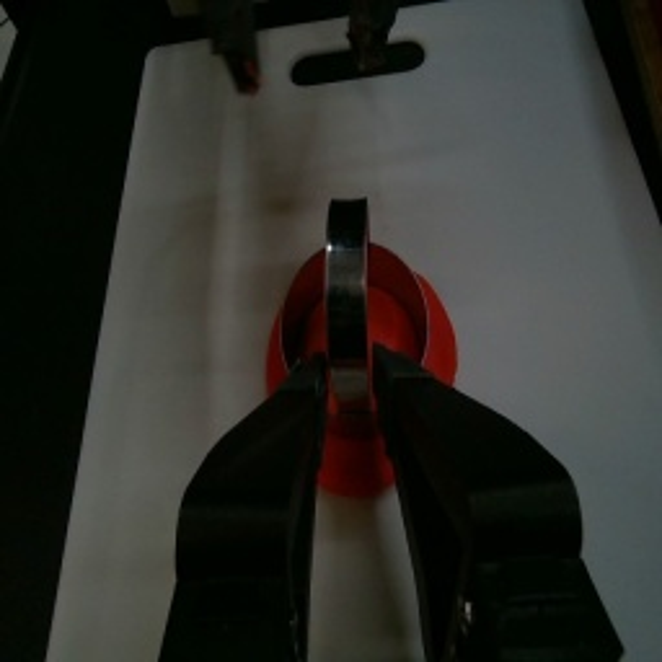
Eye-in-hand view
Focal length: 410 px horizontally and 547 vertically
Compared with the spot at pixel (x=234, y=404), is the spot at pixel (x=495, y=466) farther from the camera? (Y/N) N
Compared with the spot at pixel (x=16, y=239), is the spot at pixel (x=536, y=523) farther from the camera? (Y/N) N
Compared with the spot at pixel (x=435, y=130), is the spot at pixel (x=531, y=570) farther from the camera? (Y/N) N
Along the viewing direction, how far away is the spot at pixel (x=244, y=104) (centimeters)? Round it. approx. 23 cm
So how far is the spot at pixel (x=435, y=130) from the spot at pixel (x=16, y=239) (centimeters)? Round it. approx. 23 cm
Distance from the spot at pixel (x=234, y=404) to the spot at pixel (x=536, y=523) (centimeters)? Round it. approx. 13 cm
